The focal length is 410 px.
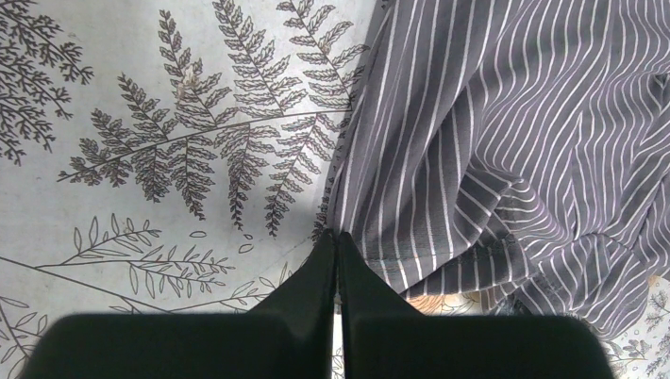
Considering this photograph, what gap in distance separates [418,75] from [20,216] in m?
0.131

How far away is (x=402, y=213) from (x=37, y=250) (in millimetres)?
117

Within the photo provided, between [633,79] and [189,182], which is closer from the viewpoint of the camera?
[189,182]

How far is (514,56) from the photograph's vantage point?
15.6 cm

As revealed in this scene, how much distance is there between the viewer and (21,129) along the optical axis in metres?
0.106

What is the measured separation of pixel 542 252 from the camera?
186 millimetres

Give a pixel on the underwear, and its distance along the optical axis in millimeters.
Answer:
[527,126], 173 millimeters

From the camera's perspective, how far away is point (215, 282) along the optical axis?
14.0 cm

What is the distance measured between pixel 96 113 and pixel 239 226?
0.054 m

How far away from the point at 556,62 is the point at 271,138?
12.3 cm

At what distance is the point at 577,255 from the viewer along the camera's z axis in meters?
0.201

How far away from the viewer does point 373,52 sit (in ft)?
0.456

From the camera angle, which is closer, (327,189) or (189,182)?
(189,182)

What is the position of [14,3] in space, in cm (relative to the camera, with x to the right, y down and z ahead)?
(-7.7, -4.5, 9.8)

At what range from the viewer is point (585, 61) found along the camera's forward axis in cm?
17.1

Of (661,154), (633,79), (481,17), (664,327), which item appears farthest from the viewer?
(664,327)

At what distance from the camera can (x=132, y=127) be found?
116 mm

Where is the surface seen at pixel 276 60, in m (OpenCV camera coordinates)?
(-0.018, -0.040, 0.127)
